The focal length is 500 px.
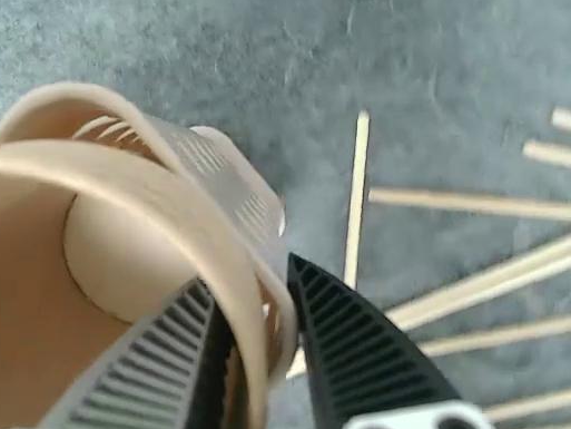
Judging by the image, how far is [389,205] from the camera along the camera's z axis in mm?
247

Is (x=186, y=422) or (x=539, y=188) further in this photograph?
(x=539, y=188)

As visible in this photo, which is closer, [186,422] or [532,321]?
[186,422]

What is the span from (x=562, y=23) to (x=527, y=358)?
6.39 inches

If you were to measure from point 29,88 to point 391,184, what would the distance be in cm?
18.5

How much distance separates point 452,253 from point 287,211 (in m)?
0.085

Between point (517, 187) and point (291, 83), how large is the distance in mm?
123

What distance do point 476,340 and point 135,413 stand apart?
206 millimetres

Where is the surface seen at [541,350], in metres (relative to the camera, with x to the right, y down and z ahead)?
(0.127, 0.067, 0.247)

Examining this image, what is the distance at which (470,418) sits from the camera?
0.077m

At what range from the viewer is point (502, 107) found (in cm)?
24.3

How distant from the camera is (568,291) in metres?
0.243

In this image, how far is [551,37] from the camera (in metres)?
0.236

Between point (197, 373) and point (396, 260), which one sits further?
point (396, 260)

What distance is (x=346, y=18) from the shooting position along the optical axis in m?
0.241

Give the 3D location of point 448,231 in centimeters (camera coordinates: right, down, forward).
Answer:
(8.0, 0.8, 24.6)

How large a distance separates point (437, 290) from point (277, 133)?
0.112 meters

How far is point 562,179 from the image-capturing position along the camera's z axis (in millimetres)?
242

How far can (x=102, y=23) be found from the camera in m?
0.248

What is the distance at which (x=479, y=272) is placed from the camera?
9.73 inches

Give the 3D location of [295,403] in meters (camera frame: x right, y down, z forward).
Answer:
(0.005, 0.097, 0.260)
